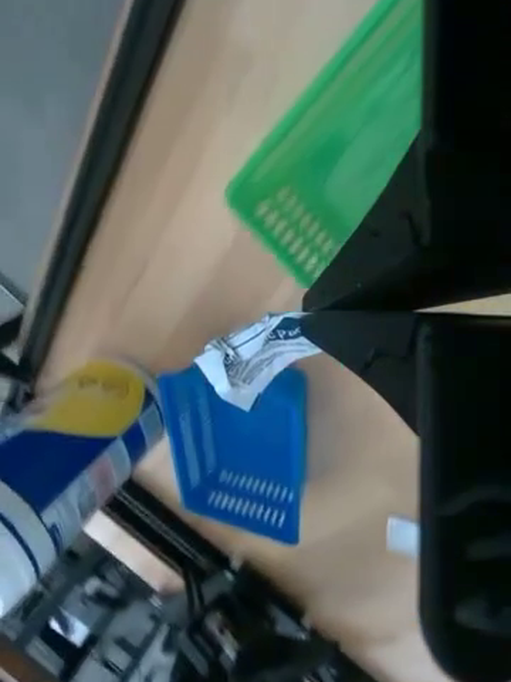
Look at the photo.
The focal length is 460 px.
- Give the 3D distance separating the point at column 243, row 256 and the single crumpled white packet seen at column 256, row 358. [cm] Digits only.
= 21.4
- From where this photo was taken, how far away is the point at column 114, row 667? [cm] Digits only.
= 280.2
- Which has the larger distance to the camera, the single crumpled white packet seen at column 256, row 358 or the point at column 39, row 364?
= point at column 39, row 364
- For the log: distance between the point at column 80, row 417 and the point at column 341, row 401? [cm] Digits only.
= 21.4
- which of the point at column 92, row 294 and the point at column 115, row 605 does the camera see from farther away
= point at column 115, row 605
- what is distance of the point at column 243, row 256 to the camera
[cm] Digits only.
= 34.1
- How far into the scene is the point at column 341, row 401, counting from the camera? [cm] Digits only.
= 36.9
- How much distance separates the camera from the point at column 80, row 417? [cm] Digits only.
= 37.5
